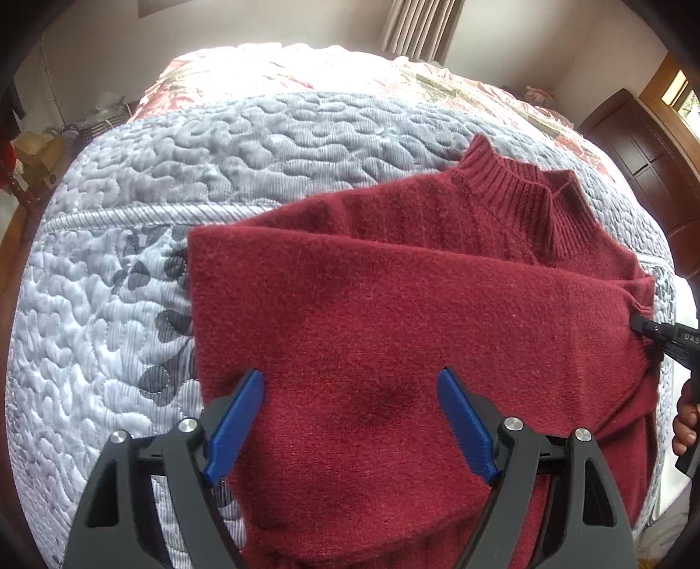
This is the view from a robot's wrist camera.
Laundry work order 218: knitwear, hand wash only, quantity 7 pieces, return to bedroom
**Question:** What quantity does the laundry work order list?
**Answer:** 7 pieces

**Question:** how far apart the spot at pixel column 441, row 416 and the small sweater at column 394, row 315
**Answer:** Roughly 59 millimeters

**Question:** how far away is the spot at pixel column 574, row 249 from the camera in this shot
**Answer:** Roughly 172 millimeters

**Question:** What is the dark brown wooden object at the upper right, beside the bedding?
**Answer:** It is the headboard of the bed.

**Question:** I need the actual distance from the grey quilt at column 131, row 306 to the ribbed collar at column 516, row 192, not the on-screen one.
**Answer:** Roughly 273 millimeters

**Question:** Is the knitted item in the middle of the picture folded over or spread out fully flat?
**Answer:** Folded over

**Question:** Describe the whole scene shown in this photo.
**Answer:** A dark red knitted sweater with a ribbed high collar lies partly folded on a bed with a pale grey quilted cover. Two blue-tipped gripper fingers reach in from the bottom, and a hand at the right holds a black tool that touches the sweater's edge. Floral bedding, a curtain and a dark wooden headboard are in the background.

